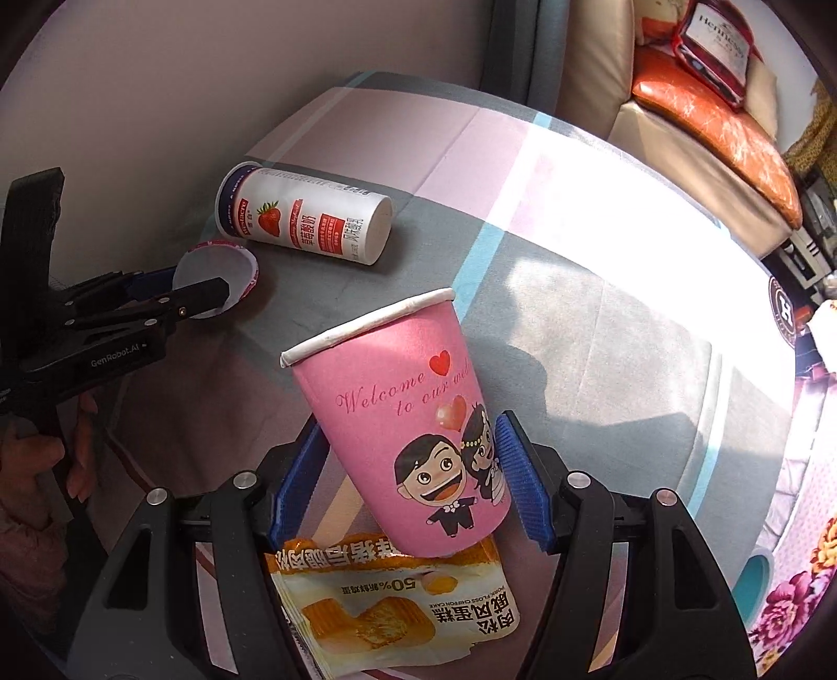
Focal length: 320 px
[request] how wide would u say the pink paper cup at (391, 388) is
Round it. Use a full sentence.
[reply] The true width of the pink paper cup at (391, 388) is 2 inches.
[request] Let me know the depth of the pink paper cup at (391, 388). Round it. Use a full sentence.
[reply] The depth of the pink paper cup at (391, 388) is 4 inches.
